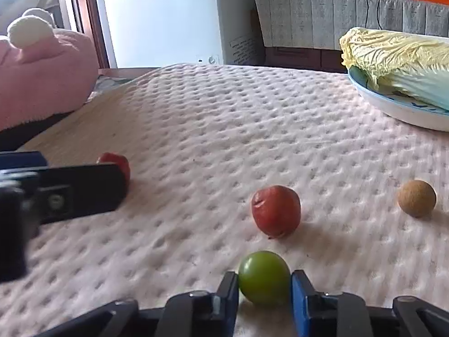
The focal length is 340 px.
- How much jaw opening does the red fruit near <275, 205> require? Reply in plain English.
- I'd say 28 millimeters.
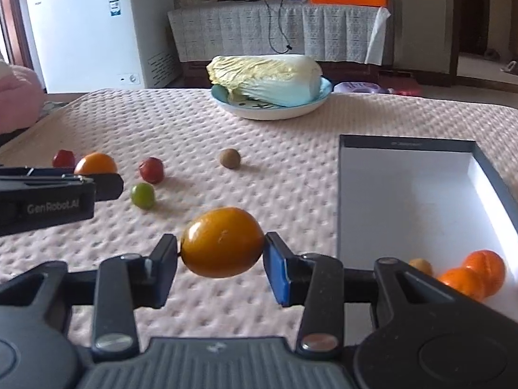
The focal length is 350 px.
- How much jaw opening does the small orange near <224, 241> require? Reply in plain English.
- I'd say 32 millimeters.
